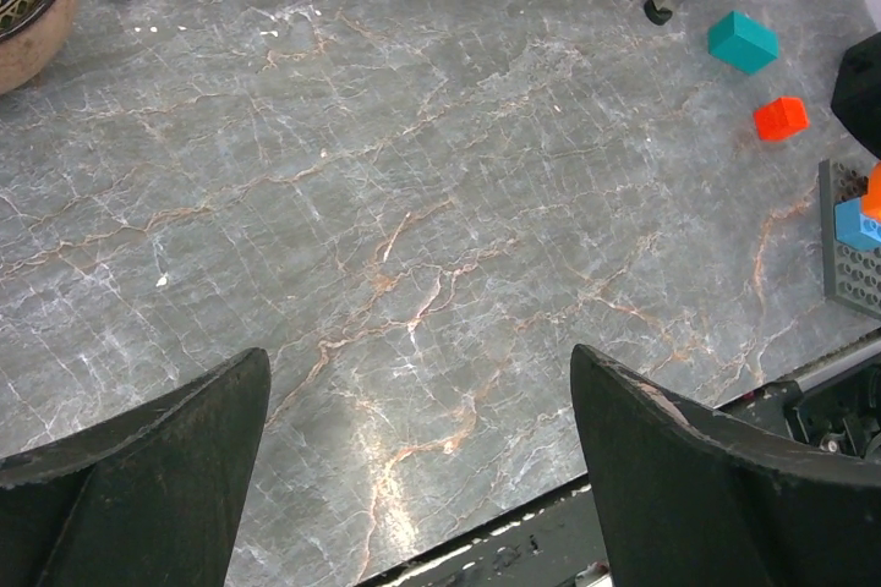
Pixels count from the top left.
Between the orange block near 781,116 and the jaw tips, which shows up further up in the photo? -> The orange block near 781,116
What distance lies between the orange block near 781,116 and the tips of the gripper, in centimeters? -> 42.8 centimeters
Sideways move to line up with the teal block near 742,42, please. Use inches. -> Right by 10.3 inches
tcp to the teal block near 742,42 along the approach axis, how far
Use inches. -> 13.6 inches
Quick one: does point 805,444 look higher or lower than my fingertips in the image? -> Lower
